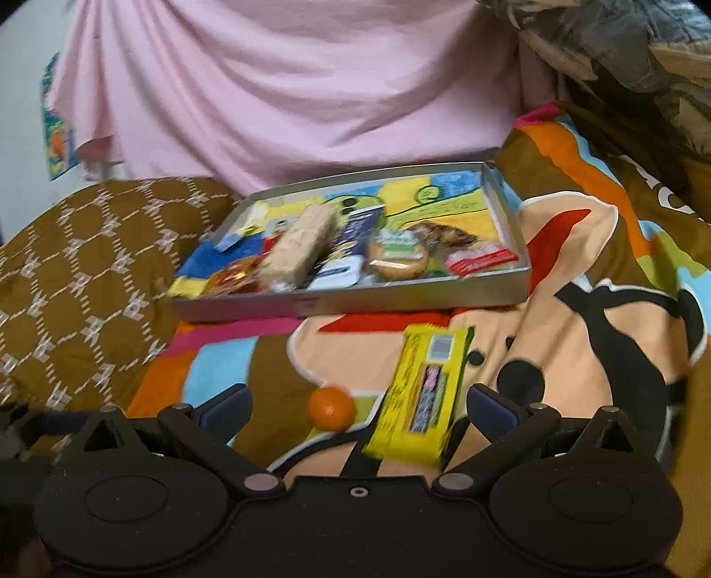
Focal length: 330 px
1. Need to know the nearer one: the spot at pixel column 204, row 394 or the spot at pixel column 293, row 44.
spot at pixel column 204, row 394
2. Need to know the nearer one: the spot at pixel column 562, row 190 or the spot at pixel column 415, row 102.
spot at pixel column 562, row 190
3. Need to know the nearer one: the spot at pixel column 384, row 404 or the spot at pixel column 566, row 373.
spot at pixel column 566, row 373
